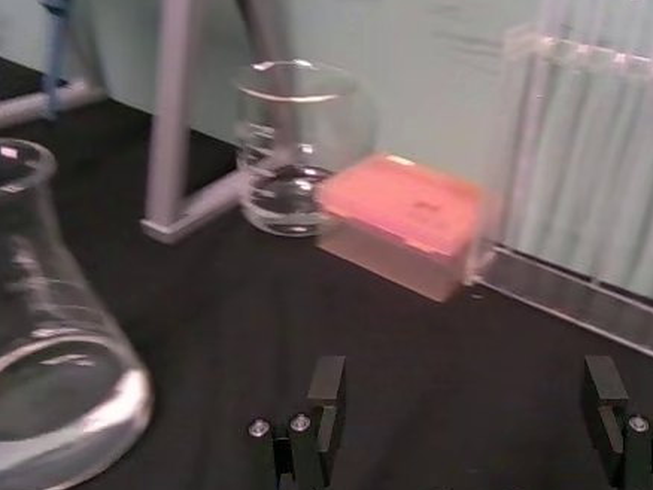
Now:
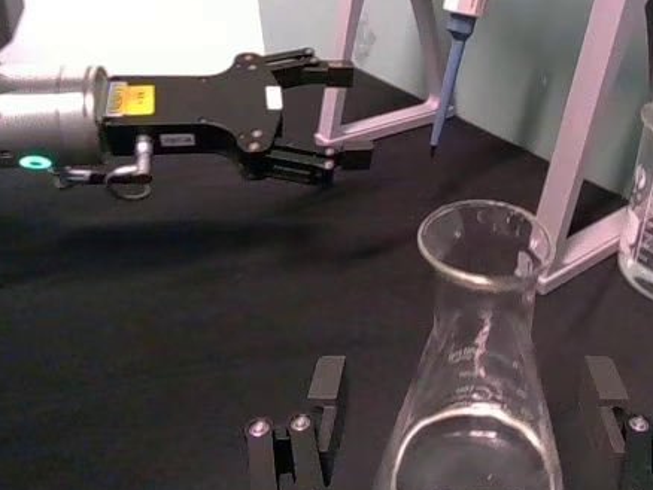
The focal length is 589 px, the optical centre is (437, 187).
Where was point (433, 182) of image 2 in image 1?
[69, 160]
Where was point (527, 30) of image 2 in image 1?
[157, 8]
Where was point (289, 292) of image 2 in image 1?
out of view
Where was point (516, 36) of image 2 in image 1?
[149, 14]
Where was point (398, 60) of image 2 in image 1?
[38, 44]
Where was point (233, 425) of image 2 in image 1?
out of view
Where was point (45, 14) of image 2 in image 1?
out of view
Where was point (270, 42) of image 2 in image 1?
out of view
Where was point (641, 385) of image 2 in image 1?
[244, 298]
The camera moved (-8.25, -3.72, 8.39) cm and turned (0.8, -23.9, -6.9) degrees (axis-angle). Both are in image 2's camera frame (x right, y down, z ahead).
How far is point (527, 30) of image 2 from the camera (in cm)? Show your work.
Same point in image 1: (157, 8)
Lens distortion: small
Corrected for the turn = (157, 8) rotated by (-0.8, 23.9, 6.9) degrees = (441, 17)
Shift in x = 441 - 527 = -86 px
Pixels from centre = 441 - 437 = 4 px
Depth = (focal length * move right - pixels from centre * move ahead) / shift = (589 * (-8.25) - 4 * 8.39) / (-86) = (-4859.25 - 33.56) / (-86) = -4892.81 / (-86) = 56.9 cm
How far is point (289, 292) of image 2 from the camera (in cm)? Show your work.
Same point in image 1: out of view, so can't triangulate
Depth by eye ~ 39.2 cm
